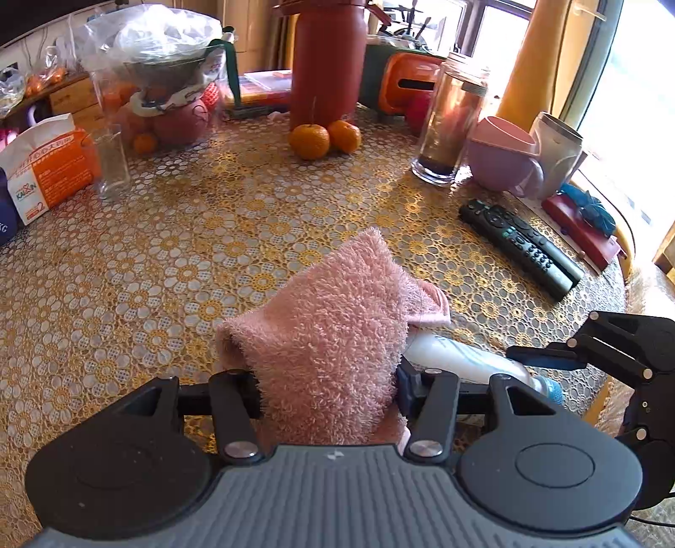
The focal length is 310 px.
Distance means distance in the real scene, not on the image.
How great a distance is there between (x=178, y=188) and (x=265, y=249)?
147 mm

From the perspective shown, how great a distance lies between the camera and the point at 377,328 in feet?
0.349

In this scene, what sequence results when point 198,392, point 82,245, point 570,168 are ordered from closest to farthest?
1. point 198,392
2. point 82,245
3. point 570,168

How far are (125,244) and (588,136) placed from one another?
2.746 metres

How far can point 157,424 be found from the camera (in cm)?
6.0

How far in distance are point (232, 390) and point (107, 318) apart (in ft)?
0.635

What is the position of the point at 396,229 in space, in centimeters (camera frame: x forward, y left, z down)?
(31.9, -6.4, -5.3)

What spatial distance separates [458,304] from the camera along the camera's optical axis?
26.6 centimetres

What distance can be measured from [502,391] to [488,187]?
0.406 metres

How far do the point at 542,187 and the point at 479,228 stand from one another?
18.2 centimetres

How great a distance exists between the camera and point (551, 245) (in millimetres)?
322

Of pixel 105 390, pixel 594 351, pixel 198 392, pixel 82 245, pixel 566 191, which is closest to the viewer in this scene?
pixel 198 392

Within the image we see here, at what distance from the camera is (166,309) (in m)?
0.222

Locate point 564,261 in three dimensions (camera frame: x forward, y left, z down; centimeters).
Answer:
(30.5, -27.6, -2.3)

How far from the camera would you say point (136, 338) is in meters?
0.201

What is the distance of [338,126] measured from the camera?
379 millimetres

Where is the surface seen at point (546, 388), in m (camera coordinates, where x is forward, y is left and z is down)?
(0.165, -0.139, 0.071)

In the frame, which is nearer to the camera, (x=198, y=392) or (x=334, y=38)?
(x=198, y=392)

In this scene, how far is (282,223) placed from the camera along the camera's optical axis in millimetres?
301

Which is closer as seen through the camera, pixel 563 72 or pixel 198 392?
pixel 198 392

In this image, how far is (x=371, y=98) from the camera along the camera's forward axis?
0.486m

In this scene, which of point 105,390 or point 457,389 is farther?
point 105,390

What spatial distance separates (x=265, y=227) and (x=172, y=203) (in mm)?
114
